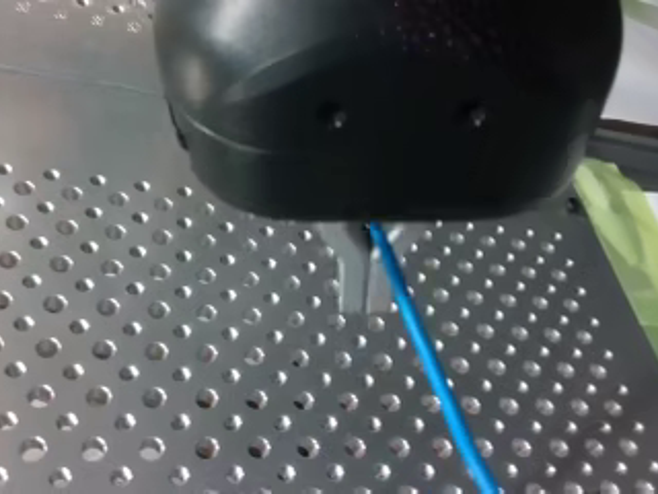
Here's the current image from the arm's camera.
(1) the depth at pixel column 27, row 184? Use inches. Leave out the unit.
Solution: 11.1
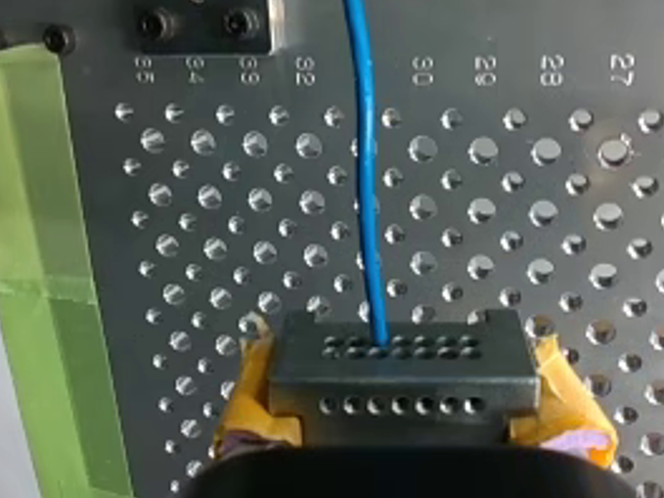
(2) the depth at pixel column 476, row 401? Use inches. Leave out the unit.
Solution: 4.3
